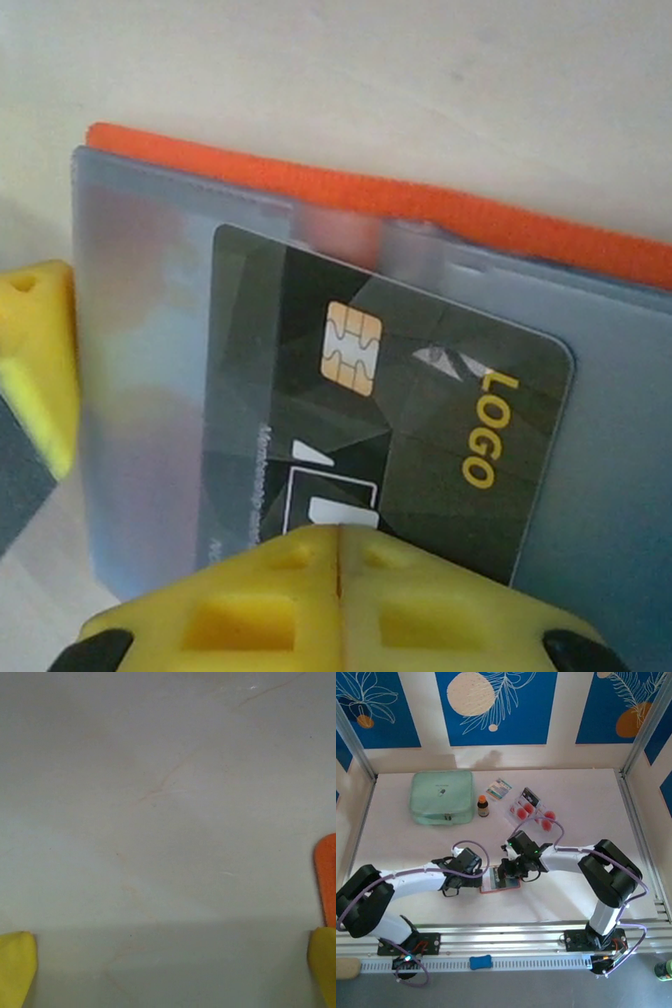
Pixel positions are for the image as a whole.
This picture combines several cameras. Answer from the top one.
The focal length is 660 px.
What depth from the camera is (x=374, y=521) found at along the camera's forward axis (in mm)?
94

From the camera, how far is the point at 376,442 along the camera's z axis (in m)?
0.090

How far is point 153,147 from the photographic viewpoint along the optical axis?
4.45 inches

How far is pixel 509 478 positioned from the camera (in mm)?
81

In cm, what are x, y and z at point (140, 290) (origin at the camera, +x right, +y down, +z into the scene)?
(-3.4, -0.8, 11.4)

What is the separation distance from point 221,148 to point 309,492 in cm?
5.5

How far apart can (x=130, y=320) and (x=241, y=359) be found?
0.028 m

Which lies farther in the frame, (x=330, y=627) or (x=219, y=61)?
(x=219, y=61)

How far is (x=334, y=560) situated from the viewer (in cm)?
8.0

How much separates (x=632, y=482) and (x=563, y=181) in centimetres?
3.4

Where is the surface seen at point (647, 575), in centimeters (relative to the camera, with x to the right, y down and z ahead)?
(3.5, 2.7, 7.5)

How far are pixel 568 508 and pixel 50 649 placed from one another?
0.598 feet

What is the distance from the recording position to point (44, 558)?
0.609 ft

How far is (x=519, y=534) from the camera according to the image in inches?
3.24

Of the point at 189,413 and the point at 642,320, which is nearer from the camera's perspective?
the point at 642,320

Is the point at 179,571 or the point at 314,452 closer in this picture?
the point at 314,452

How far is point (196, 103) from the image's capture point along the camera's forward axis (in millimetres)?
106

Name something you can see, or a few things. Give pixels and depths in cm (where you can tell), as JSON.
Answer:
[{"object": "worktop", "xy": [467, 50], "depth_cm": 7.7}, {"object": "dark credit card", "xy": [384, 405], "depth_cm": 8.8}, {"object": "open card holder", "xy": [601, 244], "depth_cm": 7.3}, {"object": "clear pocket", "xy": [147, 337]}]
